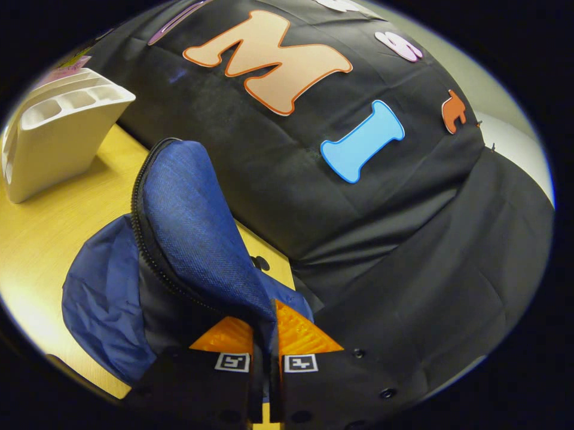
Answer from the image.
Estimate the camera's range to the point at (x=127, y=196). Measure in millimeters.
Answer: 278 millimeters
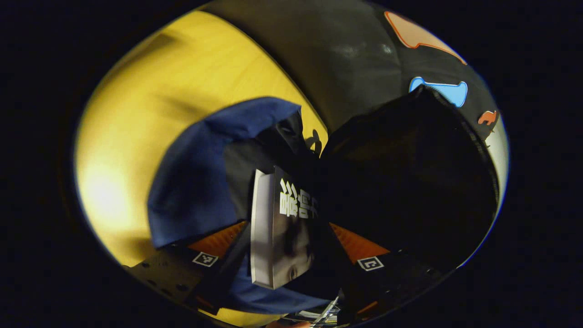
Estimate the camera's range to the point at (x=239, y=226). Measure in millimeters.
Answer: 122 millimeters
